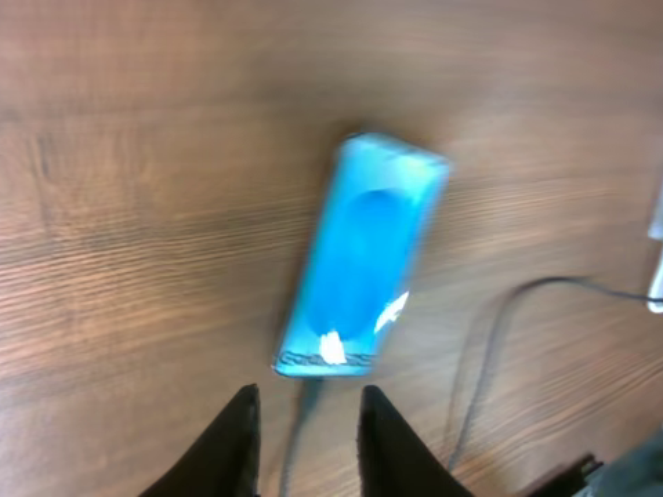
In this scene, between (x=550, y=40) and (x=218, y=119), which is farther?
(x=550, y=40)

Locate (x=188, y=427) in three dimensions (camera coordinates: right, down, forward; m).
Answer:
(-0.080, 0.100, 0.247)

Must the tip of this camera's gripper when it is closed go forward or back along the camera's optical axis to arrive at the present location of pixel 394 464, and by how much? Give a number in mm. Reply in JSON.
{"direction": "back", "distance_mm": 33}

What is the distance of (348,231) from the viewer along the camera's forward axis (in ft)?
0.823

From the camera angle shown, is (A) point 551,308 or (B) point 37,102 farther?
(A) point 551,308

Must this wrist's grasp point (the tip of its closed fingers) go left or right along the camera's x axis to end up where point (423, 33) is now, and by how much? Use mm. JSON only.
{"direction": "right", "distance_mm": 53}

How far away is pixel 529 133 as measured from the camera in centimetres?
31.5

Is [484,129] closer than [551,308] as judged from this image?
Yes

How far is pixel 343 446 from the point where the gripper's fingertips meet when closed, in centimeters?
25.4

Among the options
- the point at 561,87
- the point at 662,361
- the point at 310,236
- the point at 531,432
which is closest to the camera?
the point at 310,236

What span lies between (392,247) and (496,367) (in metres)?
0.199

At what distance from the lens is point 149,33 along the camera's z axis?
174 mm

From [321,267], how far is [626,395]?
0.560 meters

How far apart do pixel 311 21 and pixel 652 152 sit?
369 millimetres

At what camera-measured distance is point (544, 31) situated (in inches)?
11.40

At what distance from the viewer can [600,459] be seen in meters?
0.628

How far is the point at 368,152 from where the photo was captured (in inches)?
9.43

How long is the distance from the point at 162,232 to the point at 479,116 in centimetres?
20.4

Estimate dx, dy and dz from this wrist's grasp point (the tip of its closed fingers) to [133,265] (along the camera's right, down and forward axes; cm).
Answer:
(-8.6, -2.6, 10.6)

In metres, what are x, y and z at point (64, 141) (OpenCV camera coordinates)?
(-0.105, -0.042, 0.171)

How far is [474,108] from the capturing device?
0.917 feet

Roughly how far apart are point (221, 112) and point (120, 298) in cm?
9.7

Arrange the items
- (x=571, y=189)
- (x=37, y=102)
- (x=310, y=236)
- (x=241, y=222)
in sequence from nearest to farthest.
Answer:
(x=37, y=102) → (x=241, y=222) → (x=310, y=236) → (x=571, y=189)

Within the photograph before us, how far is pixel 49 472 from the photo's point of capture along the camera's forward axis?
21.2 cm

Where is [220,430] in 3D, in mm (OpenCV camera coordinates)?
(-18, 29, 71)

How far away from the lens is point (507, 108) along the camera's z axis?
29.5 cm

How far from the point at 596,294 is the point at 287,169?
14.71 inches
